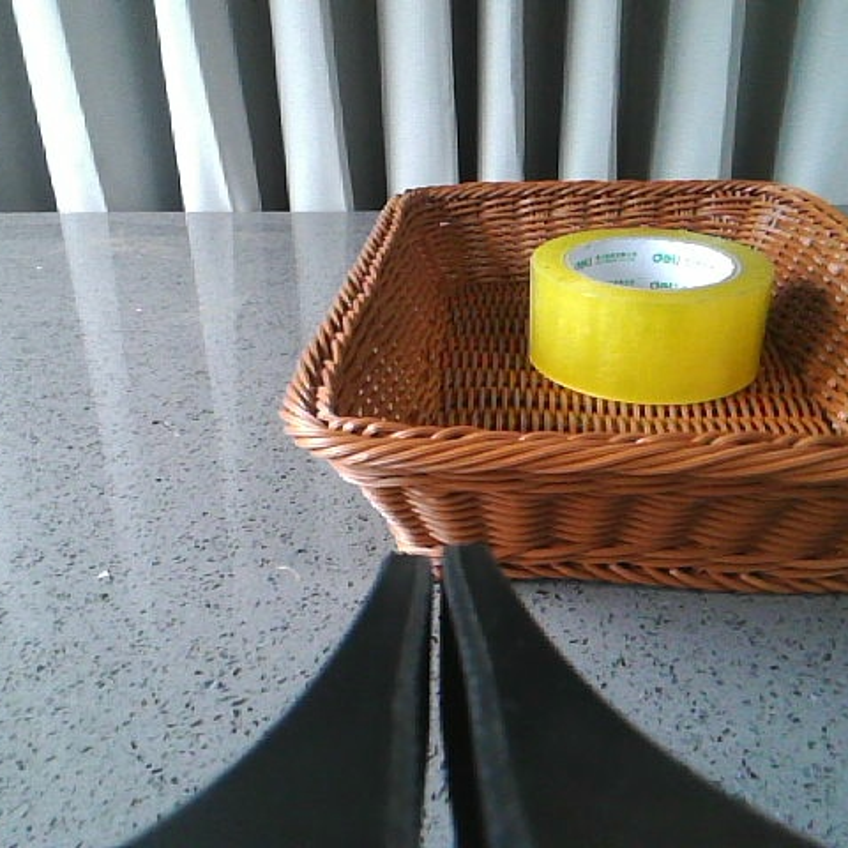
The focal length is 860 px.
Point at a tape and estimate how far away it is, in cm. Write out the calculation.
Position in the image: (651, 315)
Edges: (529, 313), (765, 320)
Apparent size = √((765 − 529)² + (320 − 313)²) = 236 px
Actual size ≈ 10.9 cm
Depth = focal length × actual size ÷ apparent size = 860 × 10.9 ÷ 236 = 39.7 cm
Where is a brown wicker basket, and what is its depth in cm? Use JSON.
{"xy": [631, 514], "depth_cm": 26.7}
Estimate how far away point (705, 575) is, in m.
0.287
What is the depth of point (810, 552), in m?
0.279
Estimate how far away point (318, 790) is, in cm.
6.4
